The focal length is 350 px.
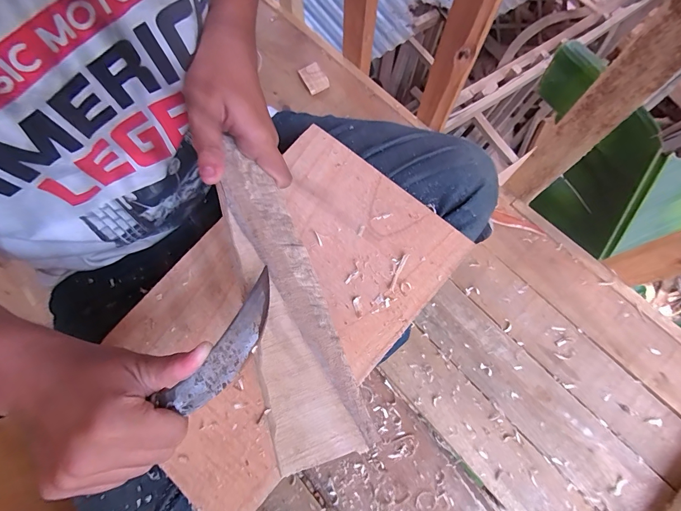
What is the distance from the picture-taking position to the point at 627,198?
2.330 feet

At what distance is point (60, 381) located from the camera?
21.8cm

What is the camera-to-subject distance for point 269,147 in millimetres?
285

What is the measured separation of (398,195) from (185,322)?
237mm

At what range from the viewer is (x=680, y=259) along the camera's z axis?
455 mm

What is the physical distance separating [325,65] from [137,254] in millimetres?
535

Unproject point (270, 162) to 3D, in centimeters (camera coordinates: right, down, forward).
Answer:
(-5.7, -7.6, 28.8)

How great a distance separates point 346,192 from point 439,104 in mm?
352

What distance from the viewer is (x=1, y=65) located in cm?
19.5

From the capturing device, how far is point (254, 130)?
10.90 inches

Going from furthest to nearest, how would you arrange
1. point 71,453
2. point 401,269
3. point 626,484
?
point 626,484
point 401,269
point 71,453

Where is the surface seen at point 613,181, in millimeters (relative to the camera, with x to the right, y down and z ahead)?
(575, -156, 737)

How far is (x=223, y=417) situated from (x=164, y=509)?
0.092 meters

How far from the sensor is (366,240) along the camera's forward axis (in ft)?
1.102

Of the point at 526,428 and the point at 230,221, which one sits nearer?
the point at 230,221

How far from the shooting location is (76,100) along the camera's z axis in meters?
0.242

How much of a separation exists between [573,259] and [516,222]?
10.5 cm

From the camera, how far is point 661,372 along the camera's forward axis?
50.7 centimetres

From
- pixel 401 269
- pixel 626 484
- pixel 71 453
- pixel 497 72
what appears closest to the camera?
pixel 71 453

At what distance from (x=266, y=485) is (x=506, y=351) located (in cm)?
39.2

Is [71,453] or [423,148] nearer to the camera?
[71,453]

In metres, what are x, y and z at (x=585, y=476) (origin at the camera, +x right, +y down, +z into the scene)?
(0.332, 0.299, 0.474)
